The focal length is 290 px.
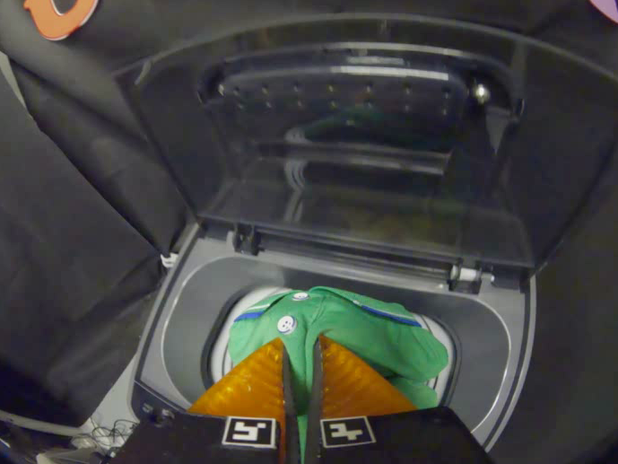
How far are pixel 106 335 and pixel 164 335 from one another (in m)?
0.971

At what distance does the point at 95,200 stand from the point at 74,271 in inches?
11.25

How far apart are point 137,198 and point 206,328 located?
2.429ft

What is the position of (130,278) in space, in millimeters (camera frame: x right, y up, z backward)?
(-685, -212, -946)

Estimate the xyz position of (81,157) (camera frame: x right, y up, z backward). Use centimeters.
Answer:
(-66.7, 24.3, -61.8)

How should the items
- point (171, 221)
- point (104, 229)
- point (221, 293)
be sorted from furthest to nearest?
1. point (171, 221)
2. point (104, 229)
3. point (221, 293)

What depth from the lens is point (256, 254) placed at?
0.249 metres

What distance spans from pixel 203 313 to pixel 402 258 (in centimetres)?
19.3

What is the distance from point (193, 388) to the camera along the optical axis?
0.209 meters

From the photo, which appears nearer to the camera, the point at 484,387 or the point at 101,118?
the point at 484,387

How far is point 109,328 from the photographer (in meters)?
0.865

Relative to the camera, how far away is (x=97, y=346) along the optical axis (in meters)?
0.782

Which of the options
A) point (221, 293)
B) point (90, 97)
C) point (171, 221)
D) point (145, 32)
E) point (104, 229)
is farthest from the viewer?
point (171, 221)

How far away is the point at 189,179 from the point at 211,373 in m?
0.213

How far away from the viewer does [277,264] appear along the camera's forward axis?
0.240 meters

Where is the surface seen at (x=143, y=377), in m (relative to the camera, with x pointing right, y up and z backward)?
(-0.149, -0.153, -0.197)

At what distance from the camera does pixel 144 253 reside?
37.90 inches

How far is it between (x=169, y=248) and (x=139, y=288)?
0.785 feet

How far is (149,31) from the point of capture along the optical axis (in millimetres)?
327

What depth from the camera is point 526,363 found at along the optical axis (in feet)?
0.489

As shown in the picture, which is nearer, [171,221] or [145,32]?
[145,32]

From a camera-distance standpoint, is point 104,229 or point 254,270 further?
point 104,229

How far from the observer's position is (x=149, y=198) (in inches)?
32.25
